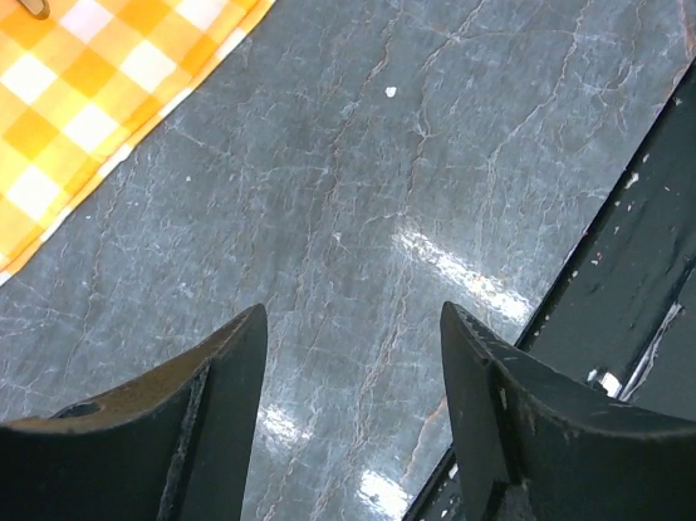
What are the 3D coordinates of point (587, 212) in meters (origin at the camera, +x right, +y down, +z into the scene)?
(0.149, -0.030, 0.302)

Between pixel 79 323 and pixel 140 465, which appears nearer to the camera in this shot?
pixel 140 465

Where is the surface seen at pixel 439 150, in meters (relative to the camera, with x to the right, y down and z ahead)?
(0.057, -0.069, 0.304)

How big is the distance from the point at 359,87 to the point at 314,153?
0.052 m

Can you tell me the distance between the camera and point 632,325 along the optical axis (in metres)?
0.293

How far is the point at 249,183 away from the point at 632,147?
243mm

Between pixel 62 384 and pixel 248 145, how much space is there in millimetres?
176

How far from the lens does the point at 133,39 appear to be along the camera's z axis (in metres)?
0.301

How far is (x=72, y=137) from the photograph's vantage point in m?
0.292

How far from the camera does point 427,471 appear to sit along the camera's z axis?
28.3 cm

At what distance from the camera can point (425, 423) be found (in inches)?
11.26

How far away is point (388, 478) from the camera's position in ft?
0.926

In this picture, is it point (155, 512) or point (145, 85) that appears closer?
point (155, 512)

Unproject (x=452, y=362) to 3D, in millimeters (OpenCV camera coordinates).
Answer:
(27, 26, 127)

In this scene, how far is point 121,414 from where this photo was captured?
7.1cm

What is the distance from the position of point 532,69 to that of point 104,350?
12.35 inches

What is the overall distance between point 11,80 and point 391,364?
28.4 cm

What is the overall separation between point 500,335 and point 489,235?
6.1 cm

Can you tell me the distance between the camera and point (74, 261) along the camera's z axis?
11.47 inches

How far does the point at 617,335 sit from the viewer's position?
11.52 inches
